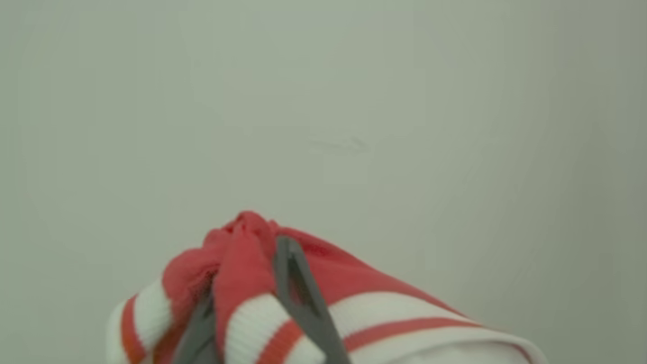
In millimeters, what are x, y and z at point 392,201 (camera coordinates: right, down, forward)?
(83, 25, 547)

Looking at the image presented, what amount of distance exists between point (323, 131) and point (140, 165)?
0.203m

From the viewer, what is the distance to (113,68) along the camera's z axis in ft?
1.229

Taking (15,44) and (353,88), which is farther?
(353,88)

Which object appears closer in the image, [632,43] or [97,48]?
[97,48]

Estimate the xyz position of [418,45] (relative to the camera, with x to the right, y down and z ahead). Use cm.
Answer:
(11.0, -15.9, 55.5)

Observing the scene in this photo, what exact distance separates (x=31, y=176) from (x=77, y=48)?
0.385ft

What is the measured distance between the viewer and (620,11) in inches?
29.90

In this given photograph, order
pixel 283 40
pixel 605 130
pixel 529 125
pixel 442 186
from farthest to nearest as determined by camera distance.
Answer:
pixel 605 130 → pixel 529 125 → pixel 442 186 → pixel 283 40

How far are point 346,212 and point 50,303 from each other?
1.077ft

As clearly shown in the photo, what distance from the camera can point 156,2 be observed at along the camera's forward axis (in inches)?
15.44

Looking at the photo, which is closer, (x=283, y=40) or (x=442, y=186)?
(x=283, y=40)

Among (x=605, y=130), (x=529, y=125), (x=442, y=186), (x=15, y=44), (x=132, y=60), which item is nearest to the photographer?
(x=15, y=44)

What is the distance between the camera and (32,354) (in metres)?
0.352

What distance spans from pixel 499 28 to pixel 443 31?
0.097 m

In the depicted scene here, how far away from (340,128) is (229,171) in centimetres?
14.0

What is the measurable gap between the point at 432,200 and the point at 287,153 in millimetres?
212

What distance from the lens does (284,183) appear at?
1.545 ft

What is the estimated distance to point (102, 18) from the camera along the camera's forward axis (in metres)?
0.367

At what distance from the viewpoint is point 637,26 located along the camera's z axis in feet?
2.592

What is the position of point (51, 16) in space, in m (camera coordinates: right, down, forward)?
(-0.226, -0.141, 0.346)

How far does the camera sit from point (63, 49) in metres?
0.351

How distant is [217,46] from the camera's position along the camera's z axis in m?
0.426
